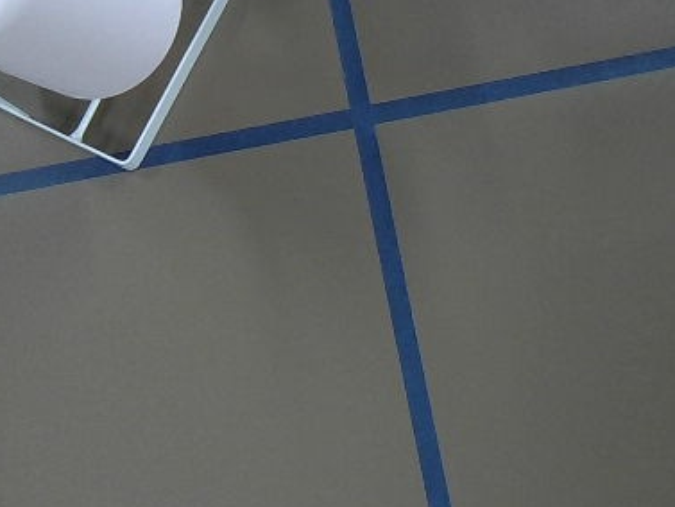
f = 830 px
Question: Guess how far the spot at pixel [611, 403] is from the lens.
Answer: Close to 37.9 cm.

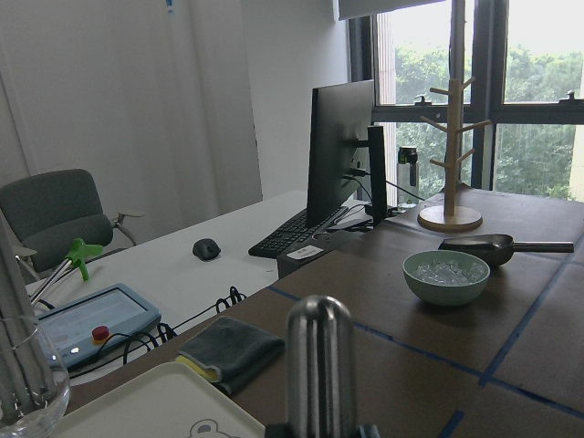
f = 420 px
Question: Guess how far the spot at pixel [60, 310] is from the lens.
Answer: Close to 94.0 cm.

